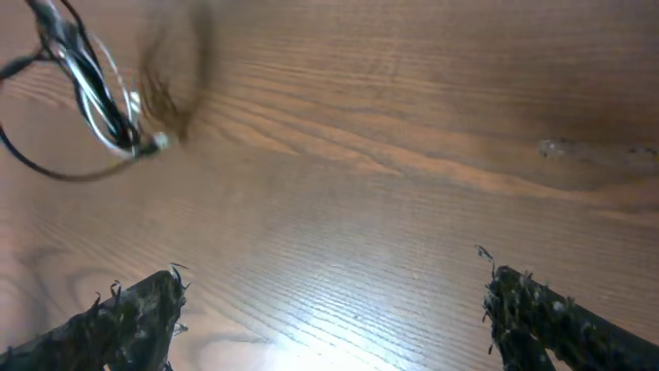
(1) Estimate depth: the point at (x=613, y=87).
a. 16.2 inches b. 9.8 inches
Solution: b.
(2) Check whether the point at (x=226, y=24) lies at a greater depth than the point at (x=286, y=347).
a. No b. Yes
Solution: b.
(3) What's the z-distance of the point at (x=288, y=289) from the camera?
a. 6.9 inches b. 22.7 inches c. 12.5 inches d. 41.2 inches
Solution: c.
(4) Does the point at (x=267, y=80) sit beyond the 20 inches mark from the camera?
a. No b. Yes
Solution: a.
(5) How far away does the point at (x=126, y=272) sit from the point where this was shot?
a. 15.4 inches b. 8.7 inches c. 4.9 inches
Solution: a.
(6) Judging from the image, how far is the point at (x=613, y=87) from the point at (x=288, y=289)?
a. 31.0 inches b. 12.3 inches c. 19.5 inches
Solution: b.
